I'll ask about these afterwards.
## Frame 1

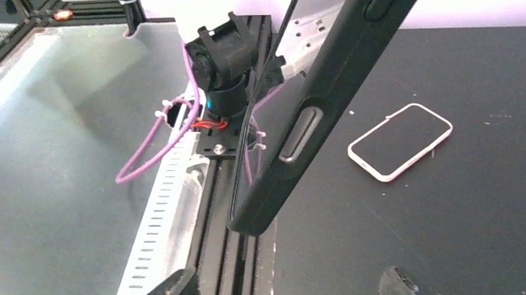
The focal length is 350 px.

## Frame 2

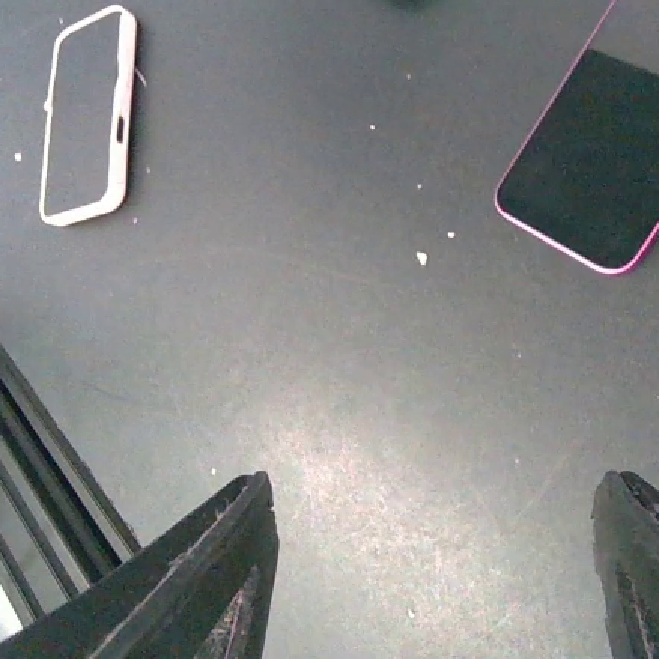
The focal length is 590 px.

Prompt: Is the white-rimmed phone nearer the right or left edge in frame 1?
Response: right

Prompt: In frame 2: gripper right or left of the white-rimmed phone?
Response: right

